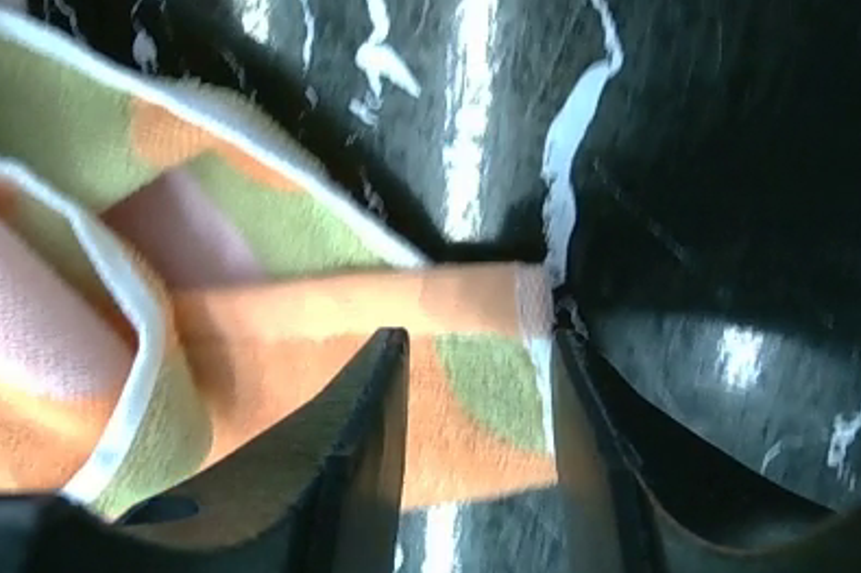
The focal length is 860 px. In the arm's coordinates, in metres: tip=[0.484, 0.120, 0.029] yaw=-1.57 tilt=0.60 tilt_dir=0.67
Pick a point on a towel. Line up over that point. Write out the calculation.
Towel: pixel (70, 271)
Where the gripper would land: (501, 319)
Offset right in the image ≈ -0.082 m
Offset up in the image ≈ 0.005 m
Image right, in the arm's axes = (cos(yaw), sin(yaw)) = (cos(-1.57), sin(-1.57)) = (0.001, -1.000)
Image up, in the arm's axes = (-sin(yaw), cos(yaw)) = (1.000, 0.001)
Move = offset right × image right + offset up × image up = -0.082 × (0.001, -1.000) + 0.005 × (1.000, 0.001) = (0.005, 0.082) m
Target = tip + move = (0.484, 0.120) + (0.005, 0.082) = (0.489, 0.202) m
Distance to move = √(0.005² + 0.082²) = 0.082 m
Already lined up (within 0.02 m)? 0.082 ≥ 0.02, so no
